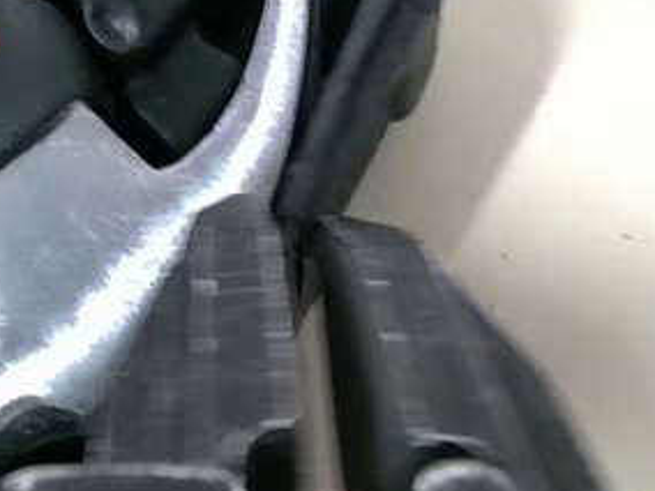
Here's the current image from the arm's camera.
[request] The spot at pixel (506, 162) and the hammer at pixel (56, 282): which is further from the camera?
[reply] the spot at pixel (506, 162)
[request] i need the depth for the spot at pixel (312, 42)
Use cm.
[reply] 10.0 centimeters
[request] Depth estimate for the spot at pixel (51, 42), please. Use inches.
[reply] 4.0 inches
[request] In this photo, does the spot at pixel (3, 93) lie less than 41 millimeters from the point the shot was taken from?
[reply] no
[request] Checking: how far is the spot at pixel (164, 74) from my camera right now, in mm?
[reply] 106 millimeters
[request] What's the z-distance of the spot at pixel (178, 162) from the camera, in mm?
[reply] 95 millimeters
